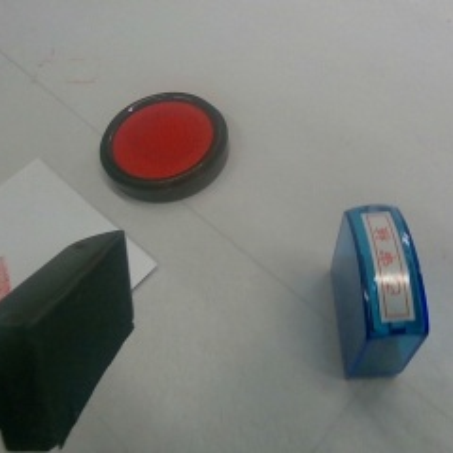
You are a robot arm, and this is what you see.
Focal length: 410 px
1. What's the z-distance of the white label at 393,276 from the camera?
~12.7 centimeters
